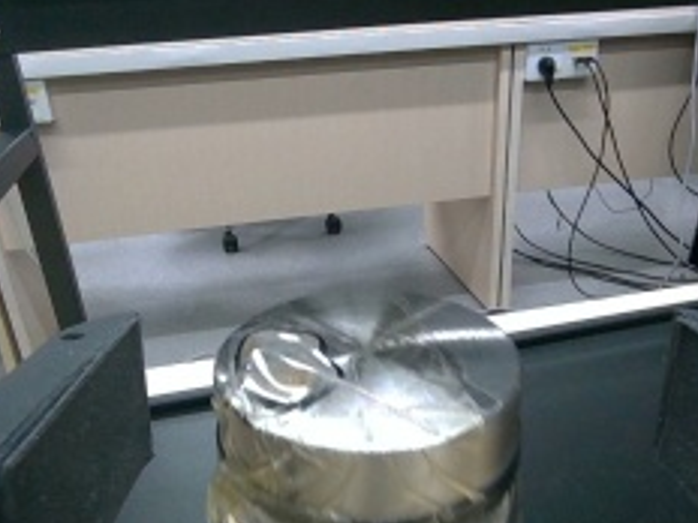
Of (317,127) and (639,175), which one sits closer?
(317,127)

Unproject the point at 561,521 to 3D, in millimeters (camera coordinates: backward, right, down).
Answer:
(-217, 72, 89)

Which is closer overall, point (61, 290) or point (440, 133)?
point (61, 290)

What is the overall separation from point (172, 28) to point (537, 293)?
67.44 inches

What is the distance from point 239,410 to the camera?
10.1 cm

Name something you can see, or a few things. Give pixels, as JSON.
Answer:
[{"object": "steel-lidded glass jar", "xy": [362, 458]}]

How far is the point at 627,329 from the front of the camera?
33.4 cm

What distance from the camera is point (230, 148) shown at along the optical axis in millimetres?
1443

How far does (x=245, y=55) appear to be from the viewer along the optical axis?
1.347m

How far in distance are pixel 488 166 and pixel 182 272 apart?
1098mm

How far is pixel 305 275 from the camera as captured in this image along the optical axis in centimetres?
211.6

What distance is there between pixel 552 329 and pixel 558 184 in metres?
1.417

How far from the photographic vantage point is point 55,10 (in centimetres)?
21.4

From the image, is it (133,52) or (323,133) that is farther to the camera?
(323,133)

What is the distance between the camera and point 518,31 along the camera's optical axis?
57.34 inches

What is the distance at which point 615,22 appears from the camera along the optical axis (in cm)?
150.1

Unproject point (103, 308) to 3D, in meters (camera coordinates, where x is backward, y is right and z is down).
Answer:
(-1.939, -0.734, 0.141)

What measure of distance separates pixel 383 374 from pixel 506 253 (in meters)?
1.624
